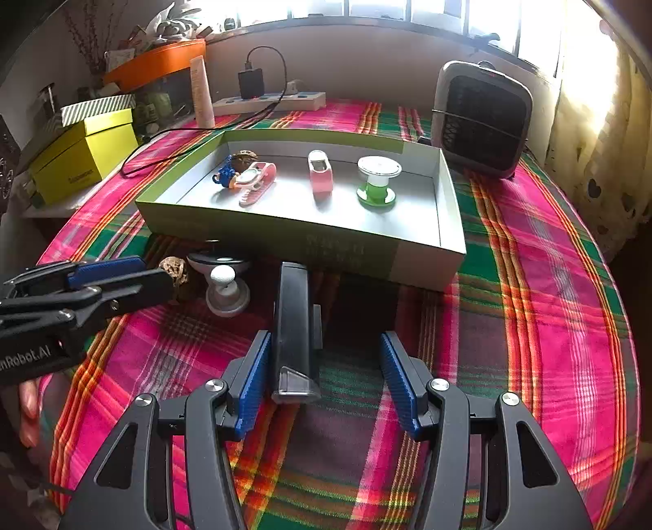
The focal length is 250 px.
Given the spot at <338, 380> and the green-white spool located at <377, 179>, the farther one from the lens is the green-white spool located at <377, 179>.
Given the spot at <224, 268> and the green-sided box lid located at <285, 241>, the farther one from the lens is the green-sided box lid located at <285, 241>.
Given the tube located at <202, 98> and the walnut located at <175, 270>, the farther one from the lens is the tube.
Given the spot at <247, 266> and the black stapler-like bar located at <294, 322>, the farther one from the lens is the spot at <247, 266>.
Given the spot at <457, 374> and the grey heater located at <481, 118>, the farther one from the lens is the grey heater located at <481, 118>.
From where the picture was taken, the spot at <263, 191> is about 20.9cm away.
